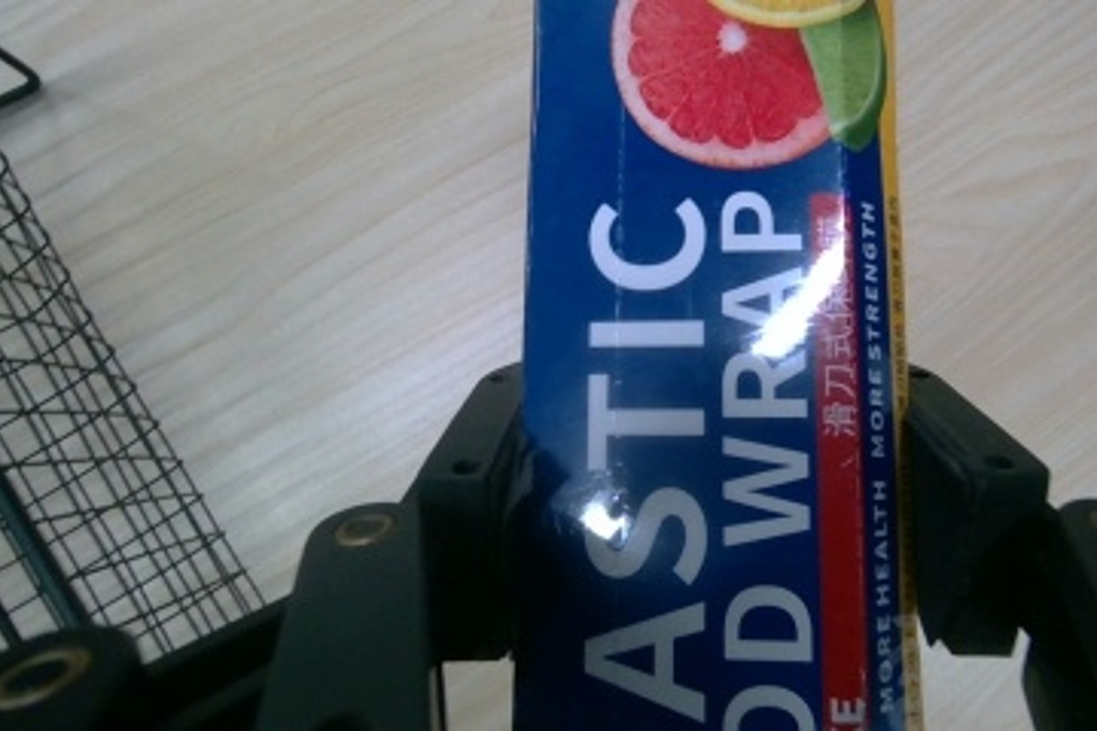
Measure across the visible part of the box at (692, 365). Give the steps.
Physical size ≈ 4.9 cm
Opposite edges: (525, 365), (906, 365)
Apparent size = 906 - 525 = 381 px
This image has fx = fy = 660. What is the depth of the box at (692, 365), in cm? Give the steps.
Distance from the camera = focal length * physical size / apparent size = 660 * 4.9 / 381 = 8.5 cm
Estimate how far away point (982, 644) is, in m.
0.077
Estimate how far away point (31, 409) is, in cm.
23.0
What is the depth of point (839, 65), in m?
0.089
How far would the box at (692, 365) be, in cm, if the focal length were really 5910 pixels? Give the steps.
Distance from the camera = focal length * physical size / apparent size = 5910 * 4.9 / 381 = 76.0 cm
